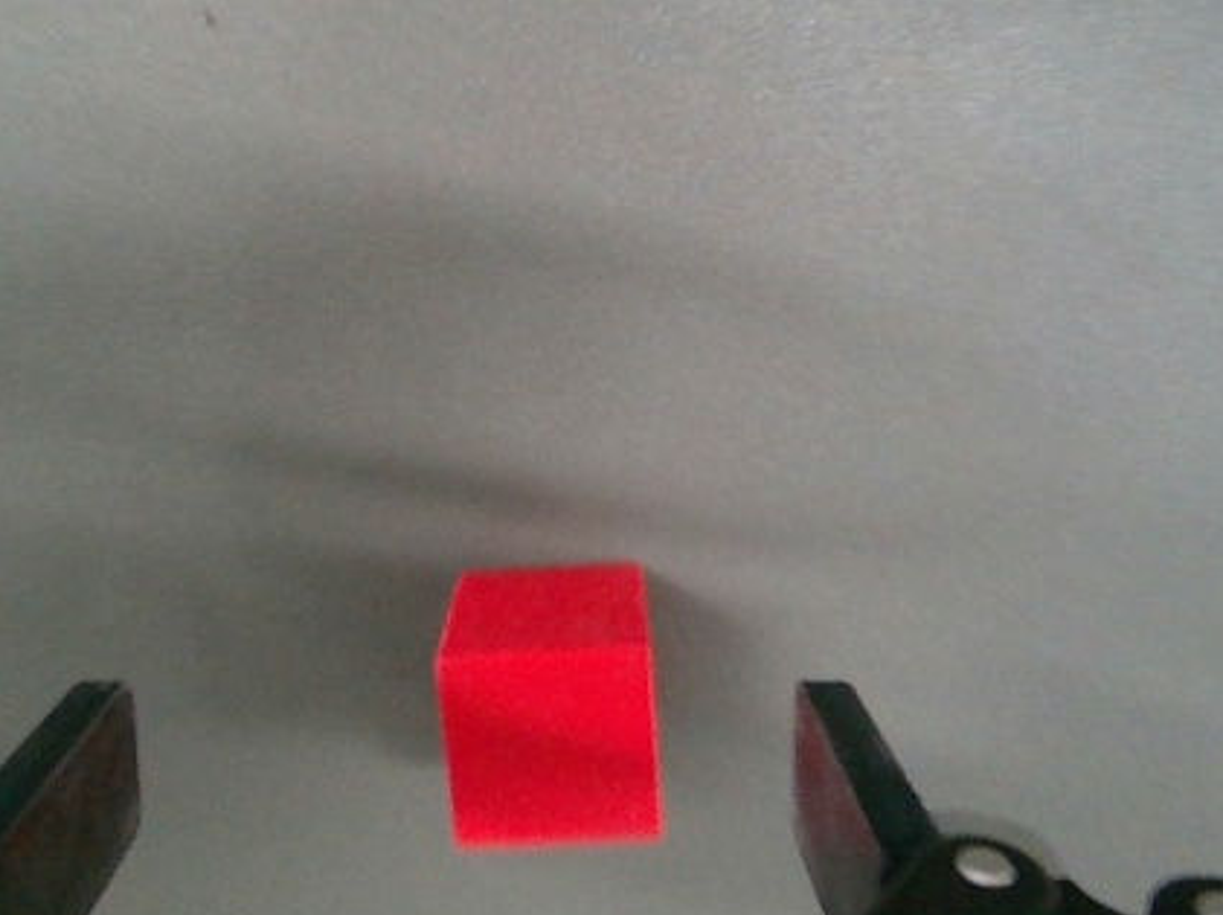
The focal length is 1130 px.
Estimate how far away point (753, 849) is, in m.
0.226
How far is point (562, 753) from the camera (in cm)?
18.2
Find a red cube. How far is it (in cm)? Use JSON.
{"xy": [553, 704], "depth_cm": 18.1}
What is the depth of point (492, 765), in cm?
18.3
